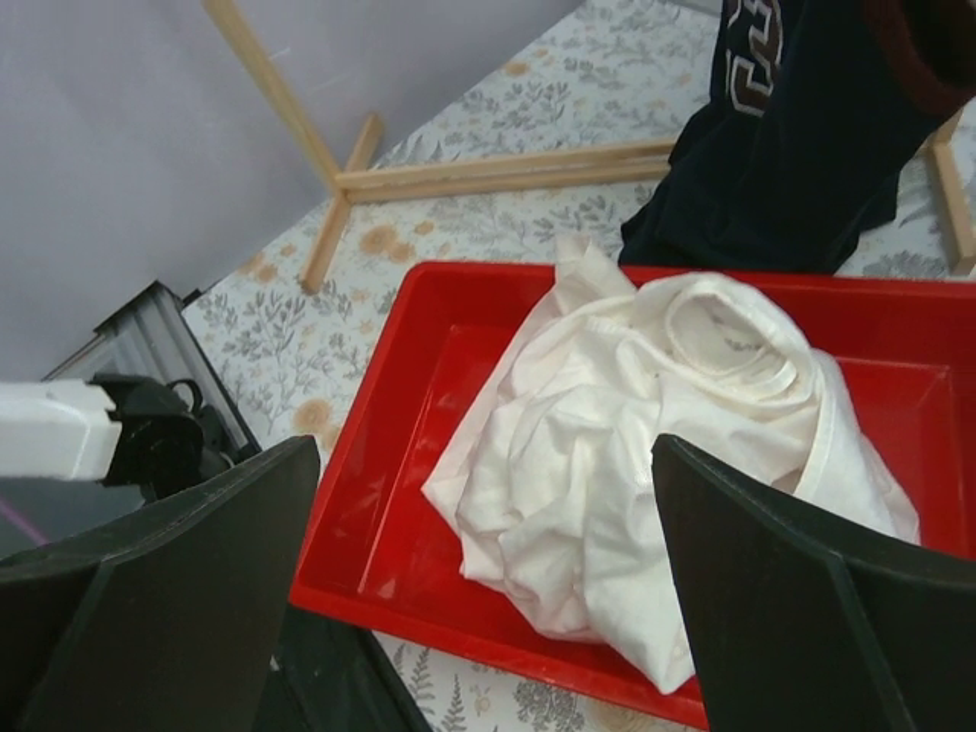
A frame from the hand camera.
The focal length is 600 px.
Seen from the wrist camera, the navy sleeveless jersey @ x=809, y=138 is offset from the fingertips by 18.2 cm right.
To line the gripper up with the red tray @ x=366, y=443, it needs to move 9.3 cm left.
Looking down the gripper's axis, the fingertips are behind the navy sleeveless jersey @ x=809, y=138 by 23.7 cm.
